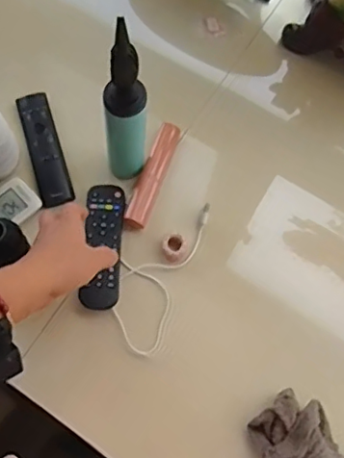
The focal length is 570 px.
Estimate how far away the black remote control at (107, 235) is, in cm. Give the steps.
Opposite edges: (108, 184), (97, 310)
True size across the line of sight: about 14.7 cm
Size in the image = sqrt((108 - 97)^2 + (310 - 184)^2) = 126 px
Depth = focal length * true size / size in the image = 570 * 14.7 / 126 = 66.5 cm
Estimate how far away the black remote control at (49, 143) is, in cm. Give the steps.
Opposite edges: (28, 95), (60, 205)
True size across the line of sight: about 14.6 cm
Size in the image = sqrt((60 - 28)^2 + (205 - 95)^2) = 115 px
Depth = focal length * true size / size in the image = 570 * 14.6 / 115 = 72.4 cm
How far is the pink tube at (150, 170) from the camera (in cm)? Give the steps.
Opposite edges: (172, 124), (130, 229)
True size across the line of sight: about 14.0 cm
Size in the image = sqrt((172 - 130)^2 + (229 - 124)^2) = 113 px
Depth = focal length * true size / size in the image = 570 * 14.0 / 113 = 70.6 cm
